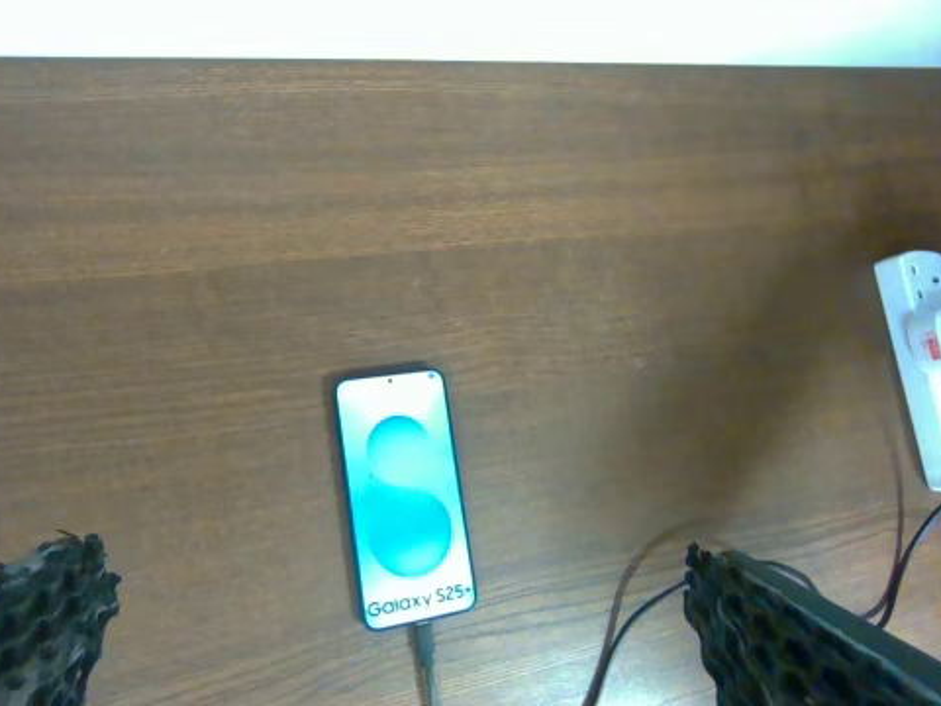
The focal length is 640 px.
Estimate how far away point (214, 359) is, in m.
0.402
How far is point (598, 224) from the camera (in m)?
0.498
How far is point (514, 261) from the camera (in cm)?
47.2
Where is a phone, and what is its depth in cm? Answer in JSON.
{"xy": [404, 493], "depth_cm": 41.0}
